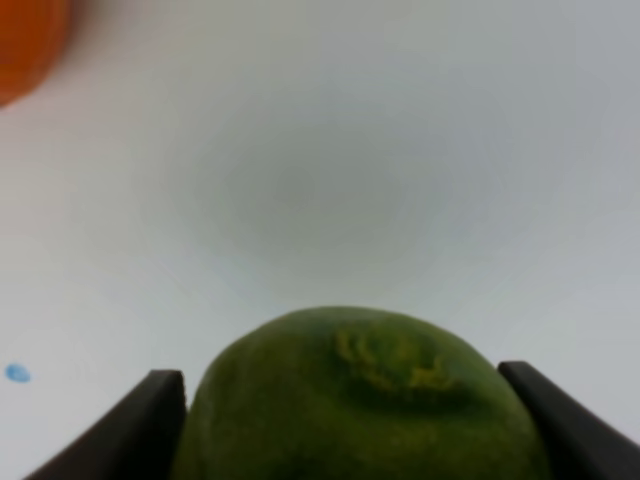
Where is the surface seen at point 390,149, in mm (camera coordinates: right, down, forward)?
(22, -30, 189)

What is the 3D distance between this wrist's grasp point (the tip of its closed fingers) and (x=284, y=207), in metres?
0.085

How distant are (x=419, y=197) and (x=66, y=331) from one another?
124 mm

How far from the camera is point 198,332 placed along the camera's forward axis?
204mm

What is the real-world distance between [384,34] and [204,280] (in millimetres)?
95

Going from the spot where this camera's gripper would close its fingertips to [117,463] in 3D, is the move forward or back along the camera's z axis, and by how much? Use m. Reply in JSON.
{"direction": "back", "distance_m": 0.022}

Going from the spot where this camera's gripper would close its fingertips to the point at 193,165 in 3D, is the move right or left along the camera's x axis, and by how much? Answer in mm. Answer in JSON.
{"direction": "left", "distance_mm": 43}

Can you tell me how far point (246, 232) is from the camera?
0.636 ft

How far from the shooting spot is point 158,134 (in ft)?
0.595

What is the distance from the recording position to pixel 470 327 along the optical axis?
0.696 feet

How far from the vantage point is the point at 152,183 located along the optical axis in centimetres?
18.6

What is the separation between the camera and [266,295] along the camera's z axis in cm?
20.2

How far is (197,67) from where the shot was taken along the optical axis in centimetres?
17.6

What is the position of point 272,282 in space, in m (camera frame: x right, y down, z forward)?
(-0.015, 0.012, 0.200)

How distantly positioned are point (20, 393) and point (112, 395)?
116mm

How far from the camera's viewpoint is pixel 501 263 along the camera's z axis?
20.5 cm

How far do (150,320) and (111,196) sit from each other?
4.3 cm

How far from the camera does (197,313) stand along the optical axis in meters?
0.201

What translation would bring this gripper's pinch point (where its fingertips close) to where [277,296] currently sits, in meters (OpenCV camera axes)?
(-0.019, -0.013, 0.083)

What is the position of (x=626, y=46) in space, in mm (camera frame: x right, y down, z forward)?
(93, -60, 183)

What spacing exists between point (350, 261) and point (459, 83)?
65 millimetres

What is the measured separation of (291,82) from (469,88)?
5.4 centimetres
